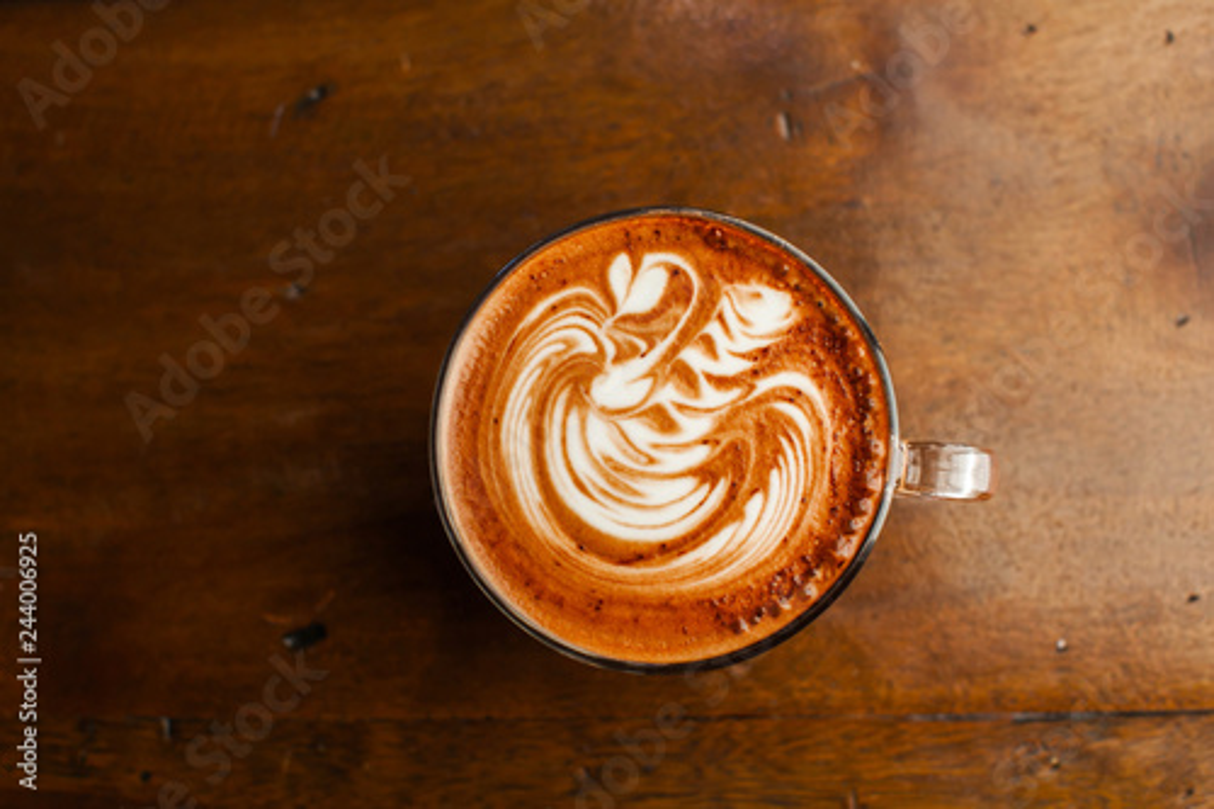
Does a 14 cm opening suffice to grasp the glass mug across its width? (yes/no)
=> yes
